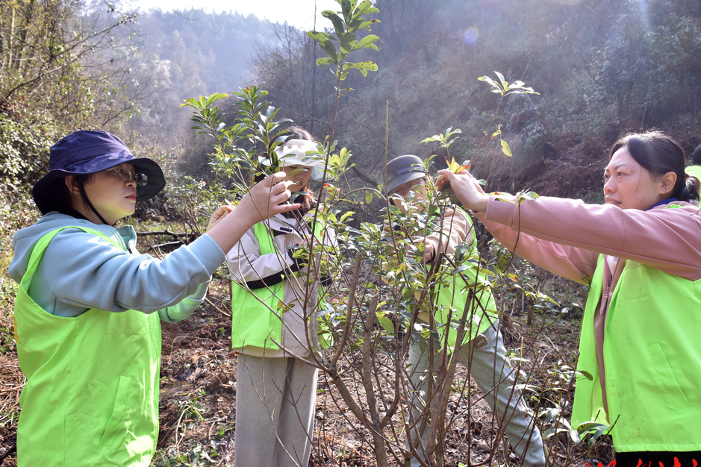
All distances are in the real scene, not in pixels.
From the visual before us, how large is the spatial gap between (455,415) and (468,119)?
1068 cm

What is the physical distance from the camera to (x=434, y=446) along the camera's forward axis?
4.00 feet

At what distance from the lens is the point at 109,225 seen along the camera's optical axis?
1463 millimetres

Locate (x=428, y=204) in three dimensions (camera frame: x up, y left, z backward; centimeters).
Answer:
(10, -25, -136)

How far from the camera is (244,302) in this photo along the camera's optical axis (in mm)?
2010

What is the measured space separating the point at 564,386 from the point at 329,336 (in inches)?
34.6

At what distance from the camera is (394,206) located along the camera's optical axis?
1432 millimetres

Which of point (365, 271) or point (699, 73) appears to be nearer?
point (365, 271)

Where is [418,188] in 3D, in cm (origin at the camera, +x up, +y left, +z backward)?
(16, -24, -145)

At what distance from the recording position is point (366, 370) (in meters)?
1.24

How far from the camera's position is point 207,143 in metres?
17.7

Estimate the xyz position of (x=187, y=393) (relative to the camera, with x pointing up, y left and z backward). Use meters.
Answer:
(-1.42, 1.44, -3.71)

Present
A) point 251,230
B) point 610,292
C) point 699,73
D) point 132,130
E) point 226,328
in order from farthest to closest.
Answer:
1. point 132,130
2. point 699,73
3. point 226,328
4. point 251,230
5. point 610,292

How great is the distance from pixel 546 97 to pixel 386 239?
35.2 ft

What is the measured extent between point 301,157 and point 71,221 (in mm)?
859

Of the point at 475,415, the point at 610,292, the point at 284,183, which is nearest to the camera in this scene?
the point at 284,183

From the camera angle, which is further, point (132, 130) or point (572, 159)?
point (132, 130)

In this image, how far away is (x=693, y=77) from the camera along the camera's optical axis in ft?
26.6

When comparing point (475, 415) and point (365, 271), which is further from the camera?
point (475, 415)

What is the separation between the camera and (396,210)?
4.20 ft

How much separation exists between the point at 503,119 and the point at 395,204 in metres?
9.70

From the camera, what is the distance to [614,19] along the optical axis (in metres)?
10.5

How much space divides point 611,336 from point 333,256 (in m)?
1.00
